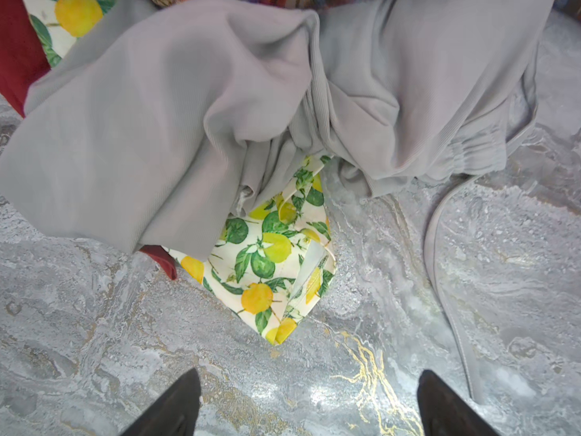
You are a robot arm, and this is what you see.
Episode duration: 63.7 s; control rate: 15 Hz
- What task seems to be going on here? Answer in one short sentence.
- A gripper seems to be handling a pile of fabric items.
- What's the sideways correction so the jaws line up with the cloth at pixel 260,263? (in mm)
- left: 36 mm
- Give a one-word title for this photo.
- Laundry
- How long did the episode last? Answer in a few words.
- 63.7 s
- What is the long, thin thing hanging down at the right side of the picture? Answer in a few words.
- a gray strap or tie
- The cloth at pixel 260,263 — how far ahead of the fingertips along the approach axis? (in mm)
- 119 mm
